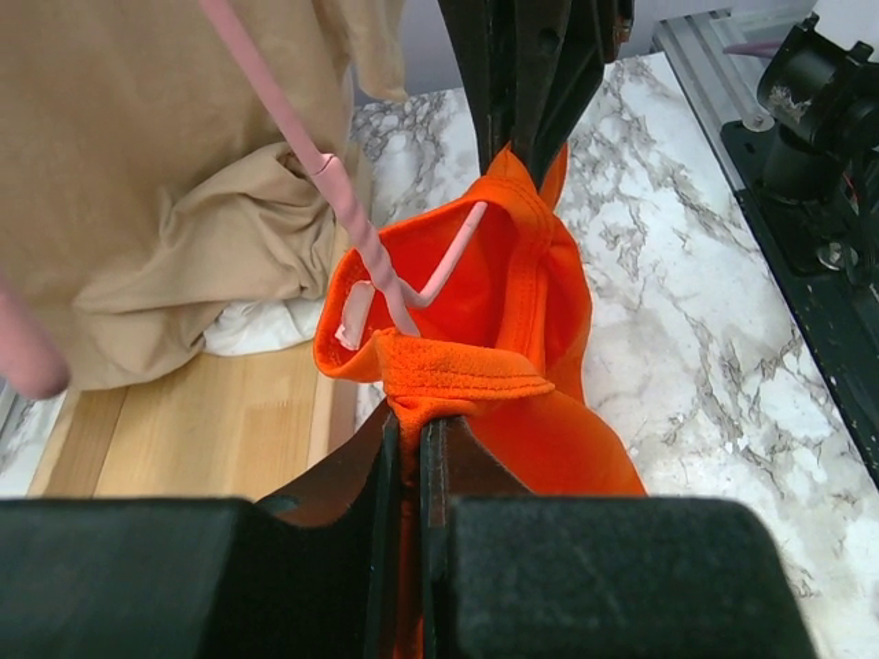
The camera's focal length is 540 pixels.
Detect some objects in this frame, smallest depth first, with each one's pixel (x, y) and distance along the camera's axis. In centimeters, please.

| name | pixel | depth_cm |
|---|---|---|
| beige cloth | [147, 190] | 47.6 |
| white cloth | [242, 328] | 50.0 |

